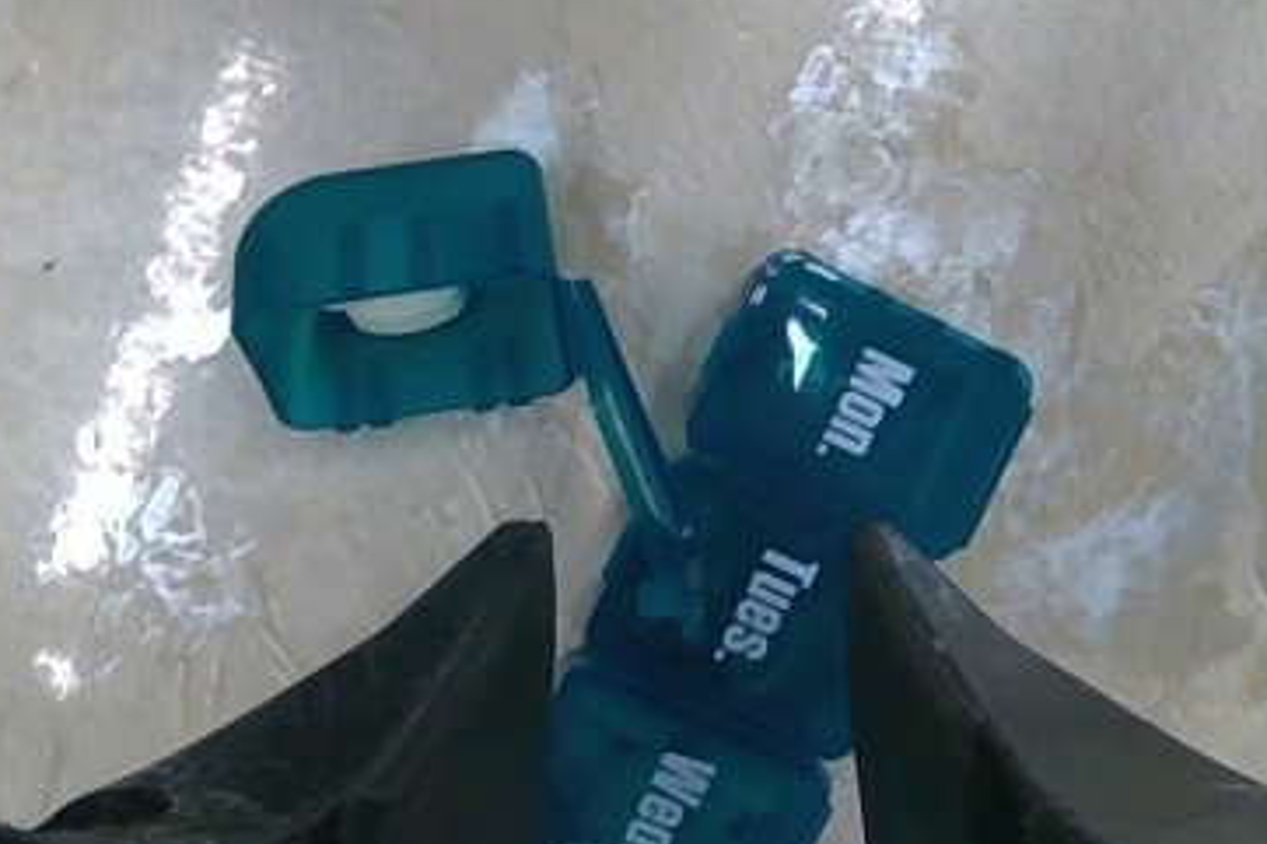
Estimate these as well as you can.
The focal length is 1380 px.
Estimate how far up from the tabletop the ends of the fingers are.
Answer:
The fingertips are 4.6 cm off the tabletop.
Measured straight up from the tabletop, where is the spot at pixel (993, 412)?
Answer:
Relative to the tabletop, the height of the spot at pixel (993, 412) is 2.3 cm.
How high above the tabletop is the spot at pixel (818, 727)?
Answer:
Relative to the tabletop, the height of the spot at pixel (818, 727) is 2.3 cm.
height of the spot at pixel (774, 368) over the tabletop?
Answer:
Measured up from the tabletop, the spot at pixel (774, 368) is at 2.3 cm.
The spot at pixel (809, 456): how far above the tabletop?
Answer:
Measured up from the tabletop, the spot at pixel (809, 456) is at 2.4 cm.
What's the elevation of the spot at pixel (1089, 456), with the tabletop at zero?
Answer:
The spot at pixel (1089, 456) is 0.0 cm above the tabletop.
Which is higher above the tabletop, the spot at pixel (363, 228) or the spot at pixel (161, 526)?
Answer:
Of the spot at pixel (363, 228) and the spot at pixel (161, 526), the spot at pixel (363, 228) is higher.
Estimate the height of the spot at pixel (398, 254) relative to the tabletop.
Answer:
Measured up from the tabletop, the spot at pixel (398, 254) is at 3.0 cm.
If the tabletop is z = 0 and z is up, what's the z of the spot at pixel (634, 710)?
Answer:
Relative to the tabletop, the height of the spot at pixel (634, 710) is 2.3 cm.
